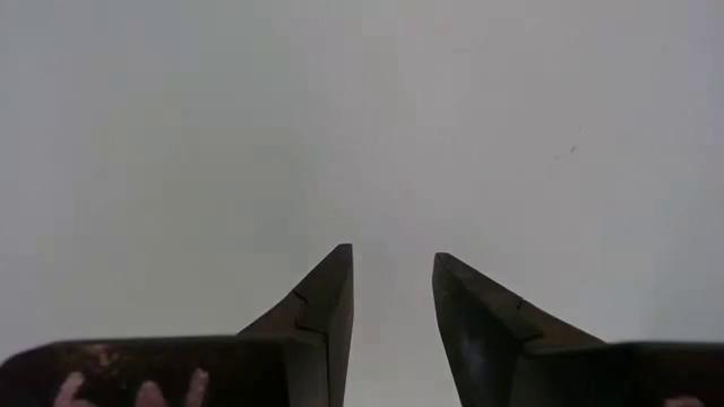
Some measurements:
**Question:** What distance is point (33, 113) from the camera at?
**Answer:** 135 millimeters

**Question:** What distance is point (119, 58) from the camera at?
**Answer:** 137 millimeters

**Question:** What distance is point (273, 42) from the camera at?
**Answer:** 144 millimeters

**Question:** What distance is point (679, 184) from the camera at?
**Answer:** 172 millimeters

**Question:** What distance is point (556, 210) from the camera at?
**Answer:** 165 millimeters

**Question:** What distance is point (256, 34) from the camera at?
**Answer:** 143 millimeters

